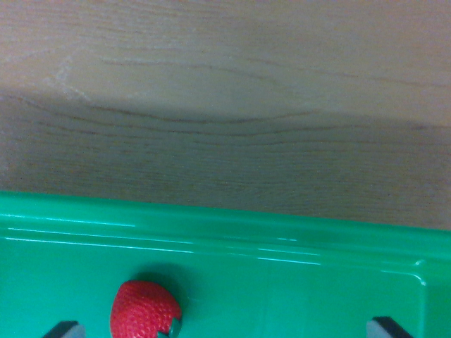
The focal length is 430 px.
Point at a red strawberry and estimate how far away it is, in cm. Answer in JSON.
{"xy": [144, 310], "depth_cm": 26.9}
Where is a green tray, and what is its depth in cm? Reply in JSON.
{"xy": [249, 274], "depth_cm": 31.0}
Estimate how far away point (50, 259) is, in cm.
30.9
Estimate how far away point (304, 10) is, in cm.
32.4
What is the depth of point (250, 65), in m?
0.321
